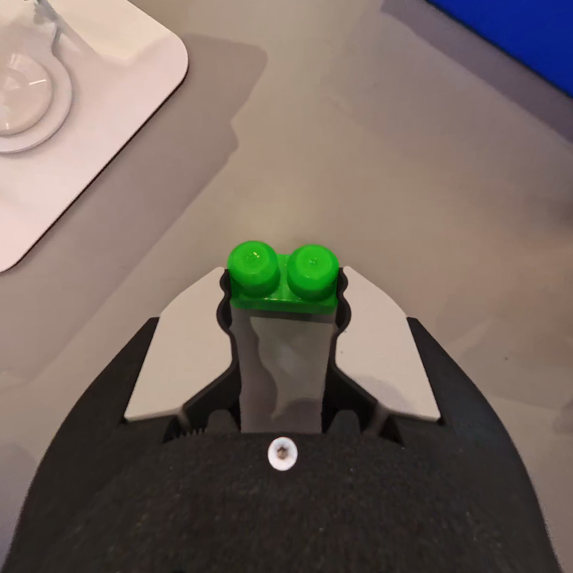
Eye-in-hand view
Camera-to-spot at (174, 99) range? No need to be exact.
~7 inches.

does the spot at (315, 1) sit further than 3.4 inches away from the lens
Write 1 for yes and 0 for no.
1

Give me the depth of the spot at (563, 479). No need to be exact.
~6 inches.

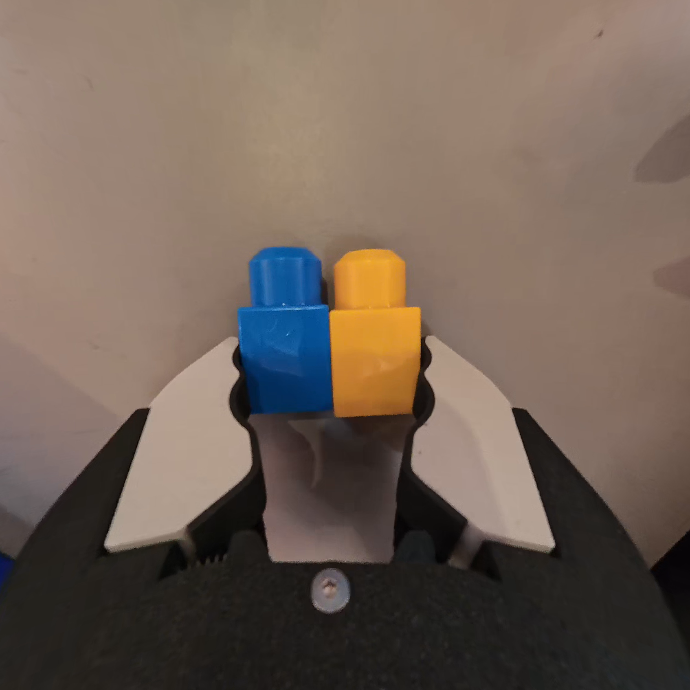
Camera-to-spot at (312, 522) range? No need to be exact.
~6 inches.

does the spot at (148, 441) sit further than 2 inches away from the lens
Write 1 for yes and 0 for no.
1

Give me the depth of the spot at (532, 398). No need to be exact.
~6 inches.

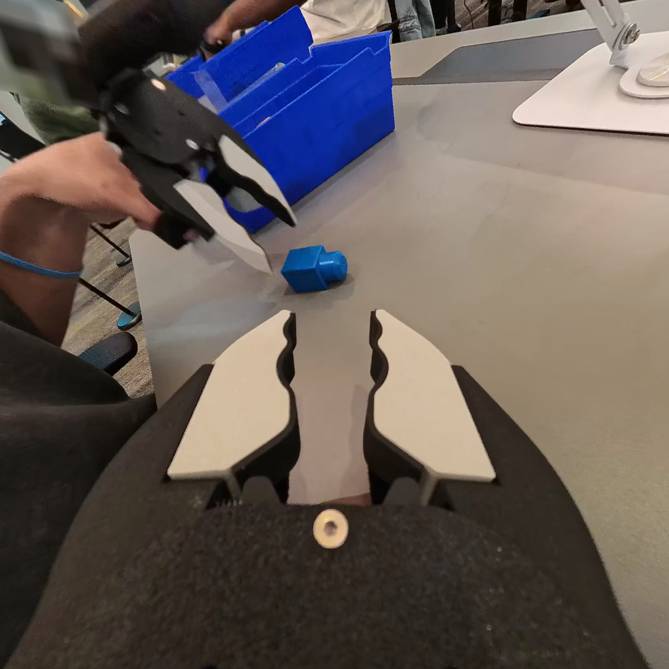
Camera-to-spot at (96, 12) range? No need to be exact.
~6 inches.

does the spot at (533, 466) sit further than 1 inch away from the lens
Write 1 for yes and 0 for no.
1

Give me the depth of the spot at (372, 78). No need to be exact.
~14 inches.

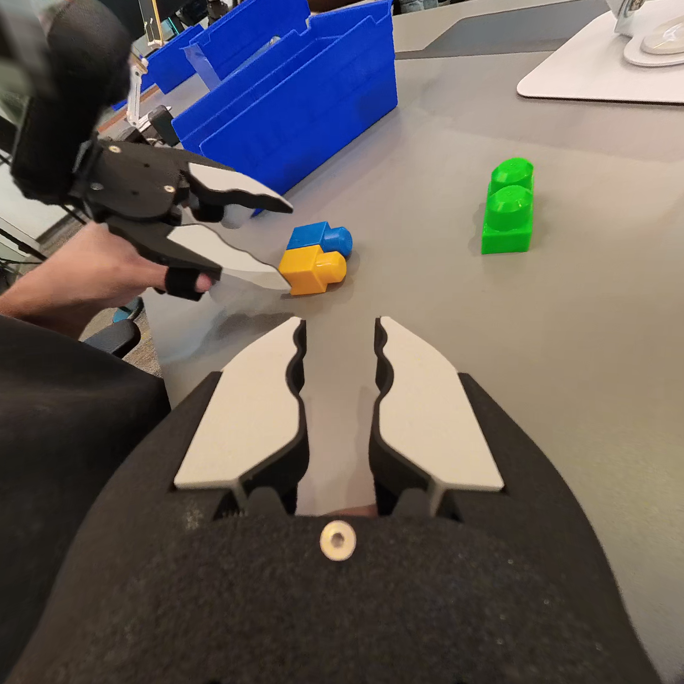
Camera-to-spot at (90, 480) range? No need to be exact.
~8 inches.

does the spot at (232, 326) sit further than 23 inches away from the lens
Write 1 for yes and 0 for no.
0

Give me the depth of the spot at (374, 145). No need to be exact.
~15 inches.

